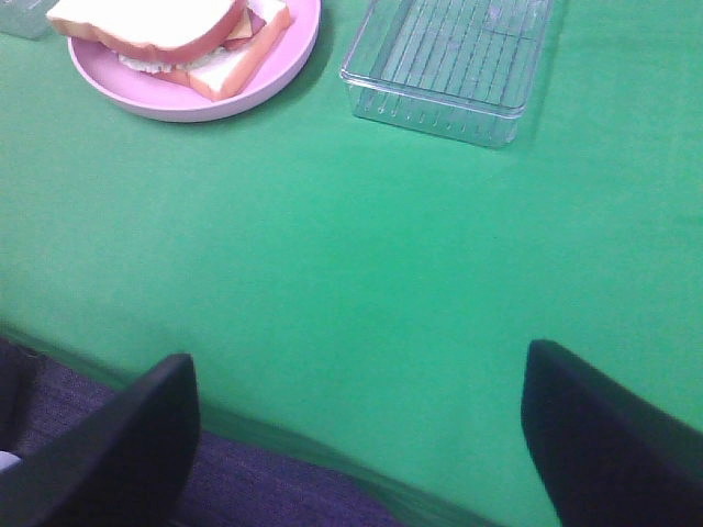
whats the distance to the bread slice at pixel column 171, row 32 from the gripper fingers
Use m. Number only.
0.377
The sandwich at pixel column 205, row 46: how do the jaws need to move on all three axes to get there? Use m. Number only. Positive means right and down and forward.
(-0.103, -0.063, +0.346)
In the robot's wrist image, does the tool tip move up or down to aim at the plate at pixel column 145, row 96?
up
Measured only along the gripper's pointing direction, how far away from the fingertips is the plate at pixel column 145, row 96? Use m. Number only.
0.353
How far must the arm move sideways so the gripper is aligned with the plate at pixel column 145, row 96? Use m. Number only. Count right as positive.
-0.156
